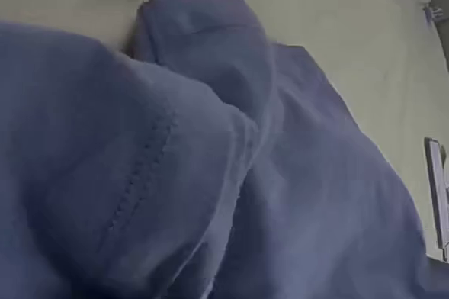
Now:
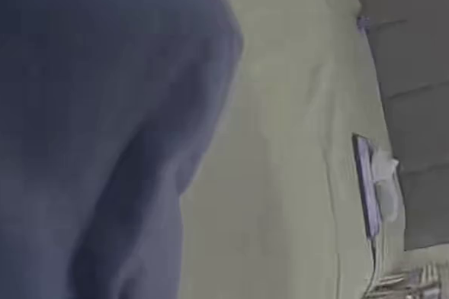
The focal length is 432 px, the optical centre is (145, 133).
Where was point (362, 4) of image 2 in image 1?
out of view
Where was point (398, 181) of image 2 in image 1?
out of view
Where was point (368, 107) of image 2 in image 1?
[440, 106]
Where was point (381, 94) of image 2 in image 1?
out of view
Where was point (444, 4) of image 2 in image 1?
out of view
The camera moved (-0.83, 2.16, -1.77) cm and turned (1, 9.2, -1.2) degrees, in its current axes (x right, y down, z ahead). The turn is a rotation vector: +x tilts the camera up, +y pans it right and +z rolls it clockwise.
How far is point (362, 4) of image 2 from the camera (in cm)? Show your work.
Same point in image 1: out of view, so can't triangulate
Depth by eye ≈ 86.6 cm
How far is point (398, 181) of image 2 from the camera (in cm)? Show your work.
Same point in image 1: out of view, so can't triangulate
Depth by eye ≈ 78.0 cm
